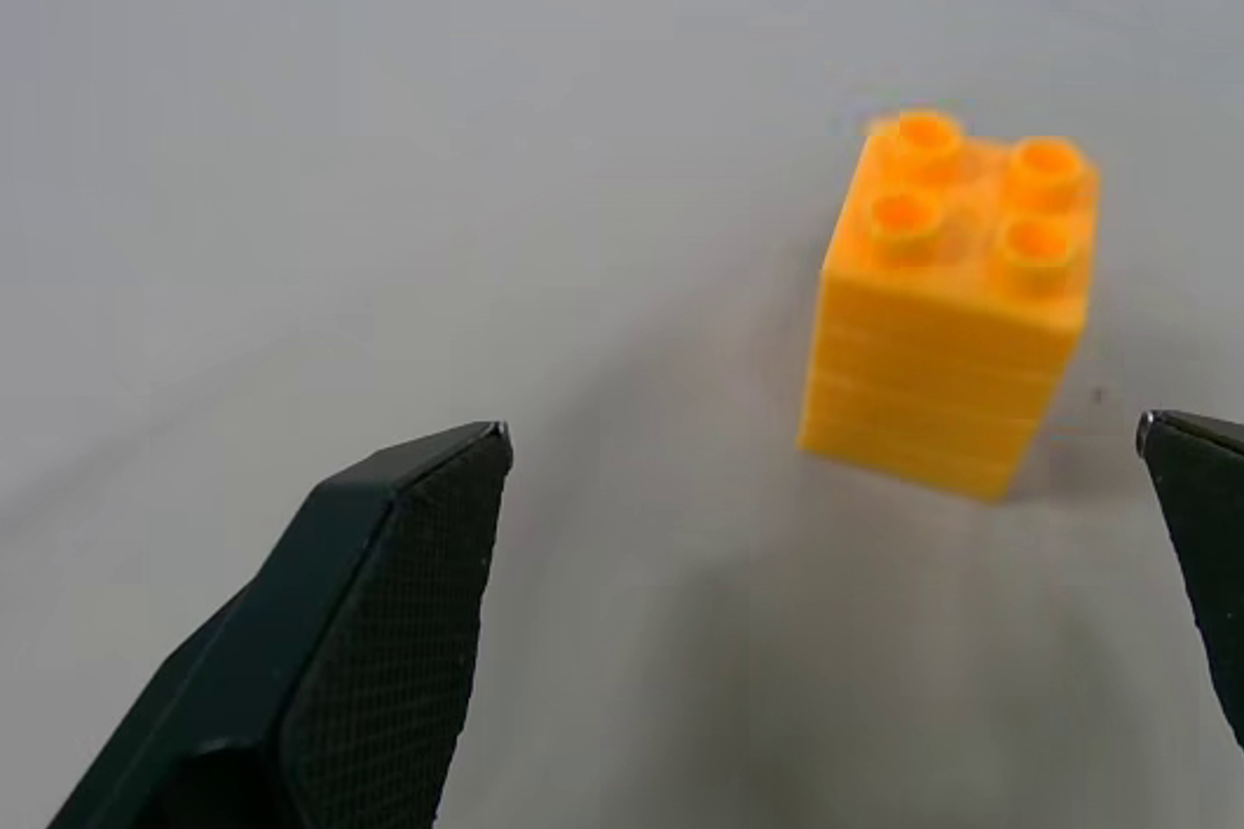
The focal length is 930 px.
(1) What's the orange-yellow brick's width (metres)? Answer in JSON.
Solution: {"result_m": 0.033}
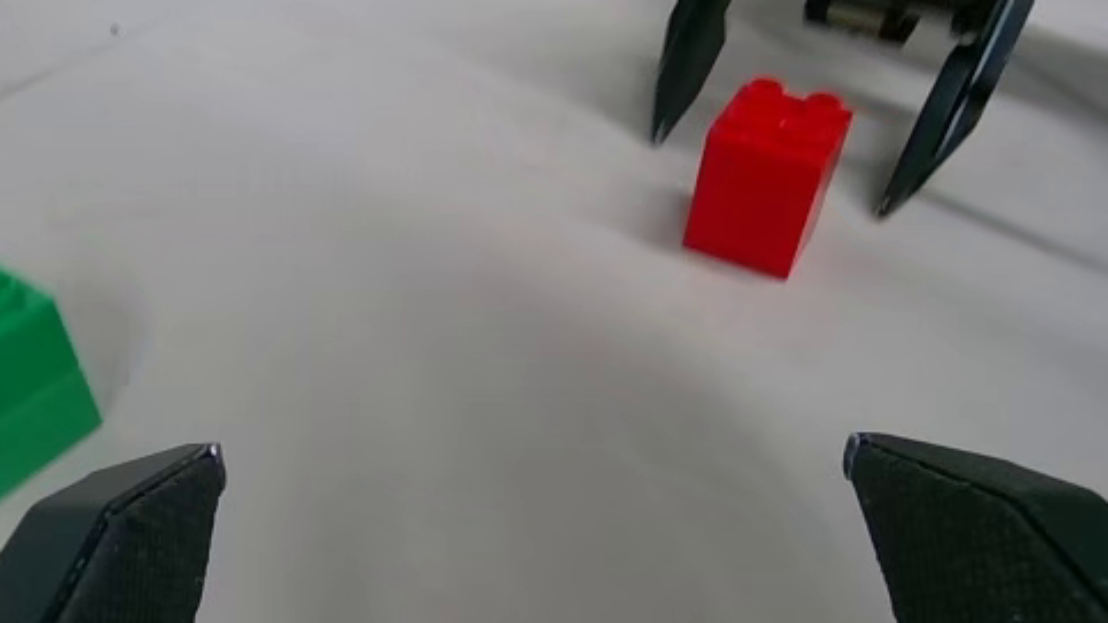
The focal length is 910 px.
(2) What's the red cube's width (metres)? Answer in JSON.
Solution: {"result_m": 0.033}
